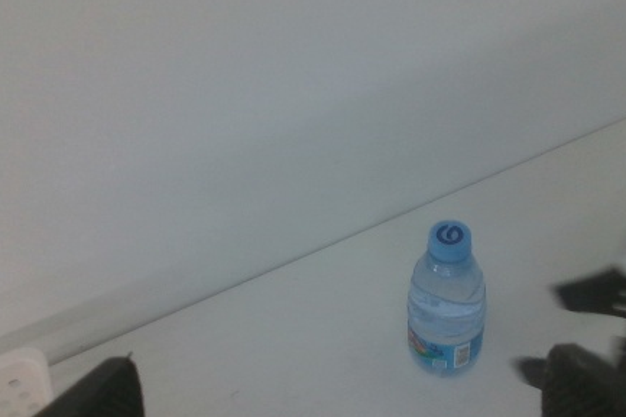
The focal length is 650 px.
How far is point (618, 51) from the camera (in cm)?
73.0
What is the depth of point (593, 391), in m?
0.099
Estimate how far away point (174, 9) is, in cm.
48.9
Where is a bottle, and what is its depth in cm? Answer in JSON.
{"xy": [447, 281], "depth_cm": 49.6}
